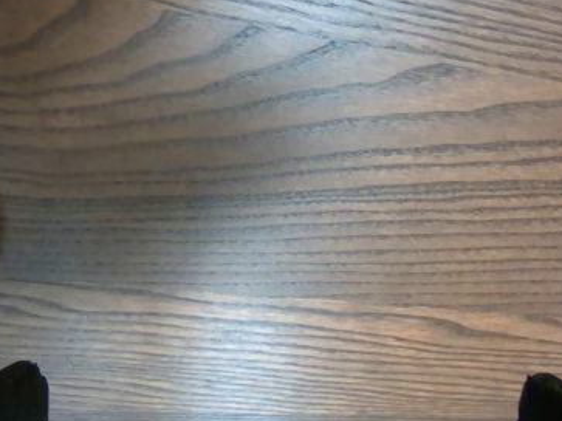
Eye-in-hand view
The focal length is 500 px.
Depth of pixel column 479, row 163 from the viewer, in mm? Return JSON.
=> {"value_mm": 232}
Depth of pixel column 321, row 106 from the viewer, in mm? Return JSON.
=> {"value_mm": 210}
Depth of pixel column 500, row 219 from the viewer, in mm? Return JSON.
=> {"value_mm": 245}
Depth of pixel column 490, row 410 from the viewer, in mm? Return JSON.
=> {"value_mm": 295}
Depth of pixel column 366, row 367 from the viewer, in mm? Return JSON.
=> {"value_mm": 268}
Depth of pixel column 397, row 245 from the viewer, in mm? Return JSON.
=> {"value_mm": 242}
